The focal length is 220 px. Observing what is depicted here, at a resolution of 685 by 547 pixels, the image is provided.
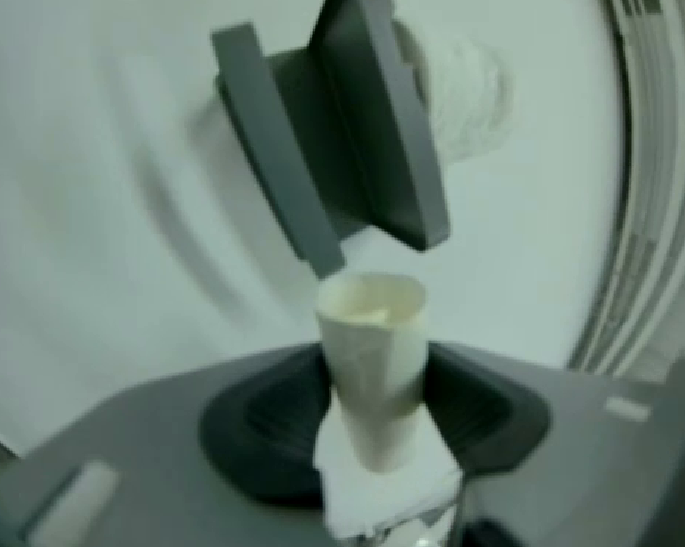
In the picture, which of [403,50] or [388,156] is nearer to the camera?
[403,50]

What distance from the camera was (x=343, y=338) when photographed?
0.254ft

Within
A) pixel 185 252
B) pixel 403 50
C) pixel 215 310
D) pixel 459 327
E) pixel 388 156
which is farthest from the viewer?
pixel 459 327

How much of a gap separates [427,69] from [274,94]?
75 mm

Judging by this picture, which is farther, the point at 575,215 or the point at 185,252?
the point at 575,215

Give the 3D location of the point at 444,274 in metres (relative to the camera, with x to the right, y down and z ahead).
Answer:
(0.138, 0.004, 0.282)

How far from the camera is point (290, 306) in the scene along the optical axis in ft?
0.767

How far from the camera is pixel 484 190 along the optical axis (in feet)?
0.815

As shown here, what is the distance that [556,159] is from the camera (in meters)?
0.277

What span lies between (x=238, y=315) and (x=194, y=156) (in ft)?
0.496

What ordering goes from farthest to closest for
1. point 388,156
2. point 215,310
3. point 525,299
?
1. point 525,299
2. point 215,310
3. point 388,156

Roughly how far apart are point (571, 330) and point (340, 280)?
1206 millimetres

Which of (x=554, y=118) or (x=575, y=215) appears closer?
(x=554, y=118)

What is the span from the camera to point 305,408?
8.5 cm

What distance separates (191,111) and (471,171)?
0.987ft

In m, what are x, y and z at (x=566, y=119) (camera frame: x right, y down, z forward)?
(0.464, -0.304, 0.250)

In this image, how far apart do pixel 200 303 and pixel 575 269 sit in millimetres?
914

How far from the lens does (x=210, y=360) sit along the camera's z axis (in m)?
0.234

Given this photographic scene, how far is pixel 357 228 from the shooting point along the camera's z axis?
8.09 inches

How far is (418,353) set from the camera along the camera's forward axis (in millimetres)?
80

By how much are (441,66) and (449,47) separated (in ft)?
0.060

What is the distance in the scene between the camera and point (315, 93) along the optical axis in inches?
5.43

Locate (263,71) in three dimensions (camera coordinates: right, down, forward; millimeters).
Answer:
(-35, -80, 66)
